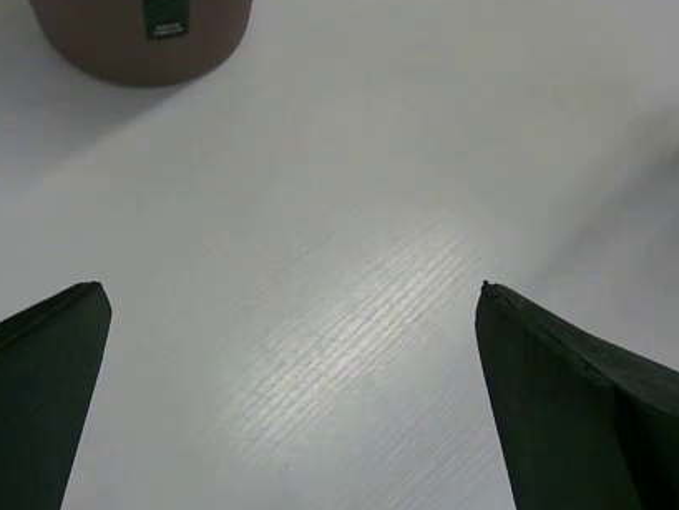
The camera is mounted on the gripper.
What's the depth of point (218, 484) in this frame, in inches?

14.5 in.

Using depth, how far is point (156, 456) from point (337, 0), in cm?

36.6 cm.

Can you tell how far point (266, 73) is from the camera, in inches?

18.8 in.

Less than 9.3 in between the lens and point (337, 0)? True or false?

False.

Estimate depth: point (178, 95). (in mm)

457 mm.

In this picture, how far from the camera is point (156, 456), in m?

0.367 m.

